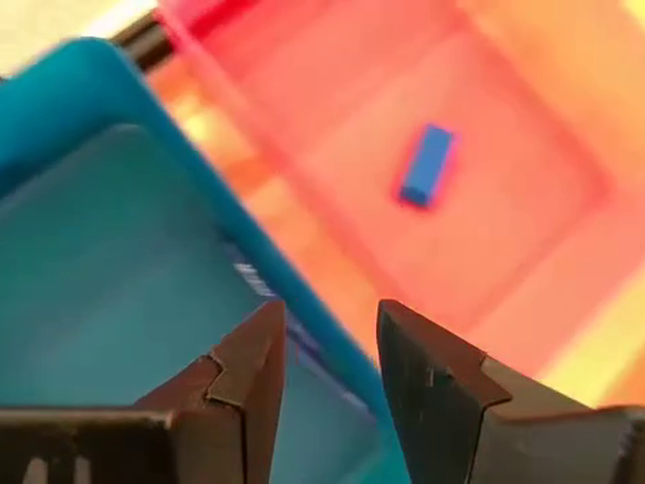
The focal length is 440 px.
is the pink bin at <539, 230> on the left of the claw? Nope.
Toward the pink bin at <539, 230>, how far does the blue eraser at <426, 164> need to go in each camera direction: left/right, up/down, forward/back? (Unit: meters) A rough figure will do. right: 0.07, down: 0.04, forward: 0.01
